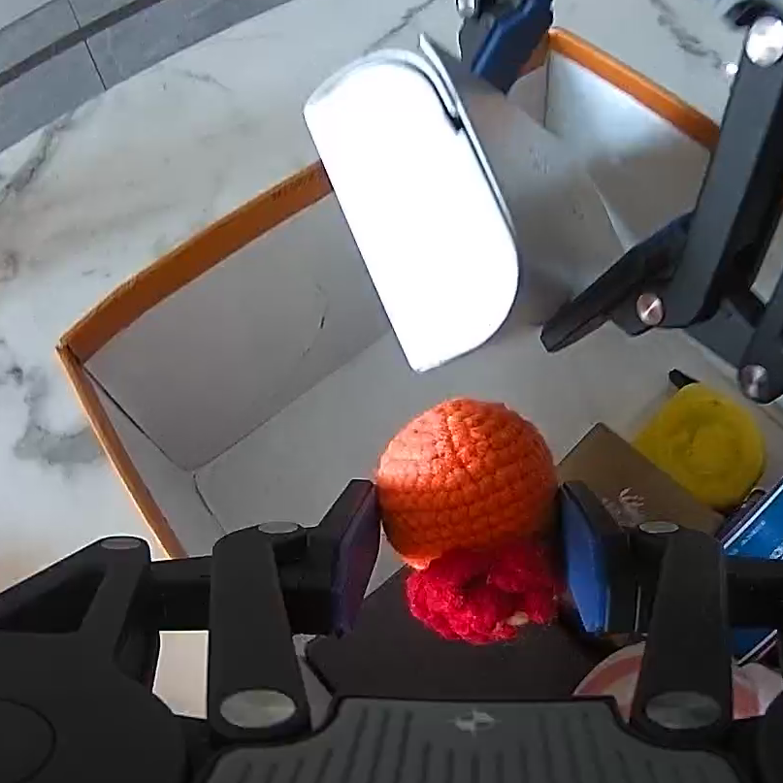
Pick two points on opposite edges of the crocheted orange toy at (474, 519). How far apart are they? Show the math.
Real size ≈ 3.1 cm
Edge pixels: (384, 532), (553, 508)
Size in the image = √((553 - 384)² + (532 - 508)²) = 171 px
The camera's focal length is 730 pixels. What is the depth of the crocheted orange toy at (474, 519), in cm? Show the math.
Depth = focal length · real size / size in the image = 730 · 3.1 / 171 = 13.2 cm
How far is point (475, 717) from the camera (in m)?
0.06
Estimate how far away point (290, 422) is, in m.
0.25
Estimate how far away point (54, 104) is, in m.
1.03
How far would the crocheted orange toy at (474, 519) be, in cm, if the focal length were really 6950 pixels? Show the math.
Depth = focal length · real size / size in the image = 6950 · 3.1 / 171 = 126.0 cm
